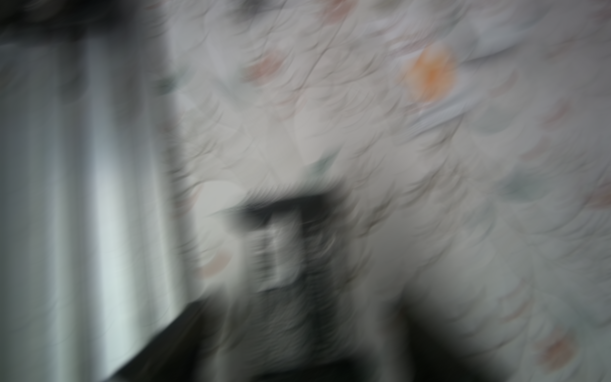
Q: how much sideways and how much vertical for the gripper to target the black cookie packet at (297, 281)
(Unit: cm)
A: Left: 0.3 cm, up: 0.1 cm.
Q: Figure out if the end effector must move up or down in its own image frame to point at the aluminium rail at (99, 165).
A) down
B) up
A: B) up
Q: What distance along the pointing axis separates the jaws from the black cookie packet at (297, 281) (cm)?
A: 1.4 cm.
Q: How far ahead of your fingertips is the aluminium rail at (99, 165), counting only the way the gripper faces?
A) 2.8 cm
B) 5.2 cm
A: B) 5.2 cm
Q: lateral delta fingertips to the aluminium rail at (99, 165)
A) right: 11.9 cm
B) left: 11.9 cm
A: B) left: 11.9 cm
